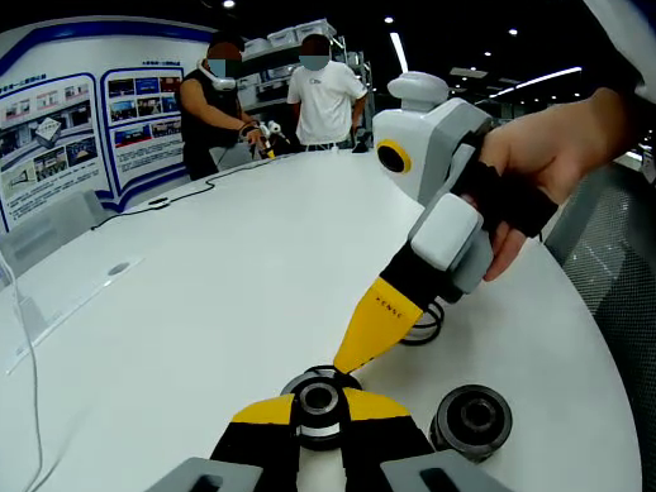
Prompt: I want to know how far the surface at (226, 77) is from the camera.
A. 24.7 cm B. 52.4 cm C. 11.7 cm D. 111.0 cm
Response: D

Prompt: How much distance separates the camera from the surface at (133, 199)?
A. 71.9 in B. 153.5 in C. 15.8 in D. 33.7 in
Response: A

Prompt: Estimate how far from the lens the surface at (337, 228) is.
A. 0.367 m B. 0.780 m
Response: A

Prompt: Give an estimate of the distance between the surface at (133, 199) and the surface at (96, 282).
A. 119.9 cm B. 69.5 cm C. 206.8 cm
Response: C

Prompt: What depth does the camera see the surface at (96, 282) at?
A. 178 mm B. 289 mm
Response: B

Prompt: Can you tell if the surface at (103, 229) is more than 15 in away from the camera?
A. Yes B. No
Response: A

